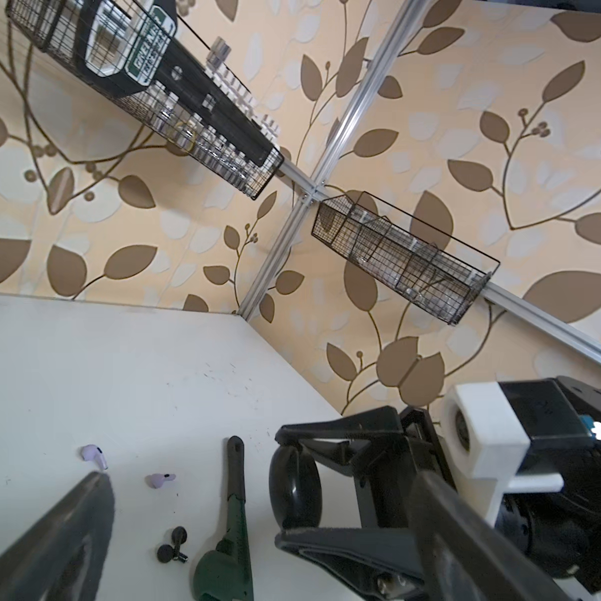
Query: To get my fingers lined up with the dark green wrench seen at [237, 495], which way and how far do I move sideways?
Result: left by 3.0 cm
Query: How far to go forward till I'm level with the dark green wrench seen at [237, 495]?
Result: approximately 21.5 cm
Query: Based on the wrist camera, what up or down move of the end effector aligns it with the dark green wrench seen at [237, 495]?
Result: down by 30.7 cm
